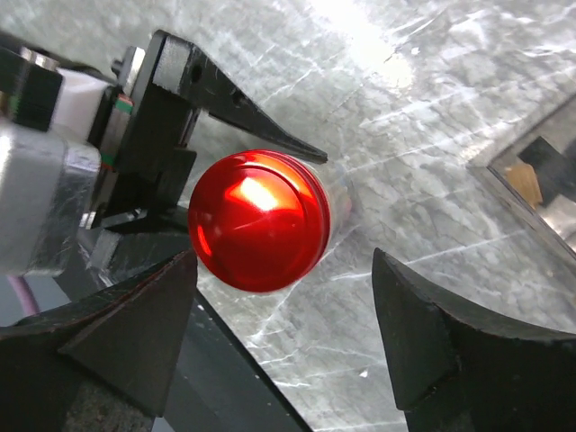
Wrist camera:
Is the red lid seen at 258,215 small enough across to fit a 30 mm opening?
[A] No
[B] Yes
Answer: [A]
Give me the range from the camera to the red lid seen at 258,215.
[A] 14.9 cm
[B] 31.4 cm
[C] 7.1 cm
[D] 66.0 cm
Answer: [A]
